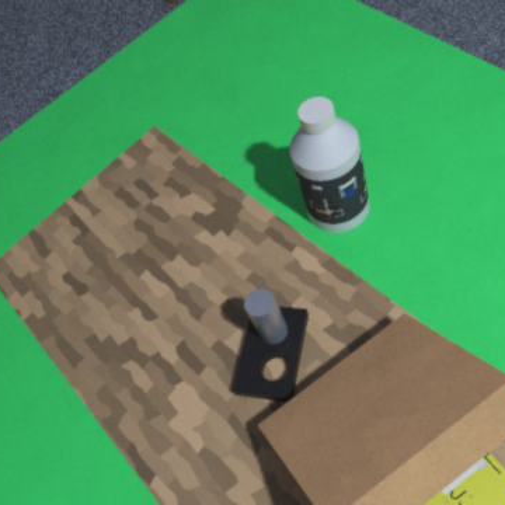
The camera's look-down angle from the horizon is 54 degrees.
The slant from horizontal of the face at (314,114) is 1 degree.
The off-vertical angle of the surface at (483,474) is 90 degrees.
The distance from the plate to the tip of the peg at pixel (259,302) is 5.6 centimetres.
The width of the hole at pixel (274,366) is 2.6 centimetres.
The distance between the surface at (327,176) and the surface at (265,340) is 15.6 centimetres.
